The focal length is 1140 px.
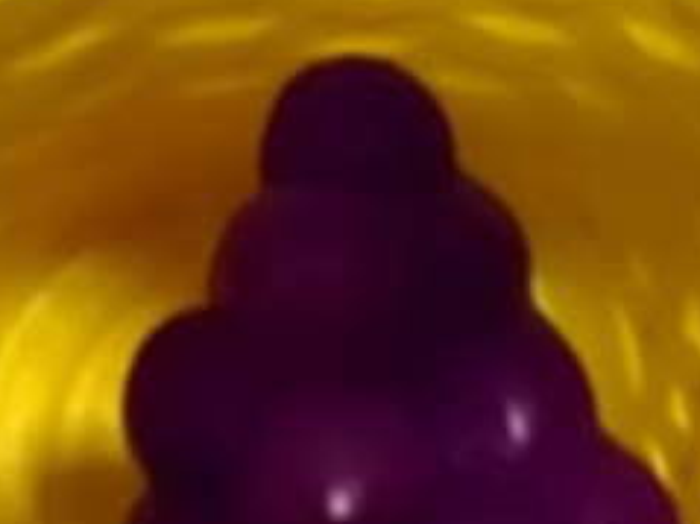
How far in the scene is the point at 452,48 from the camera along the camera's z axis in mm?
190

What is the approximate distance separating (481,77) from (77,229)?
0.265 feet

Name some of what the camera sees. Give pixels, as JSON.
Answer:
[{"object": "grapes", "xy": [376, 405]}]

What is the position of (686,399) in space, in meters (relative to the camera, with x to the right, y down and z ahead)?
(0.063, 0.026, 0.207)

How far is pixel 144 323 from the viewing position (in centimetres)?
22.3

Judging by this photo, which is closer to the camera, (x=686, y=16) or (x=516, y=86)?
(x=686, y=16)

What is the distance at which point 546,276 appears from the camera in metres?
0.23

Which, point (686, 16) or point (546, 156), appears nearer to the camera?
point (686, 16)

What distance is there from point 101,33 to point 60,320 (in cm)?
7.7

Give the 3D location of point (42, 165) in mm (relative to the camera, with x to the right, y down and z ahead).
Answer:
(-53, -17, 190)

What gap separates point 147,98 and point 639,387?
0.359ft

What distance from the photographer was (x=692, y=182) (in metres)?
0.19

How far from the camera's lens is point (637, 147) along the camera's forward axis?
195mm

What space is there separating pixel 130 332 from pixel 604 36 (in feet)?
0.35

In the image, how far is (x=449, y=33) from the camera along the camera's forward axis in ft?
0.61

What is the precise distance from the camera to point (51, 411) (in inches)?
8.60

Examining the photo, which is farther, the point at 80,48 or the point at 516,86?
the point at 516,86

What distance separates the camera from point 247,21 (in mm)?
174
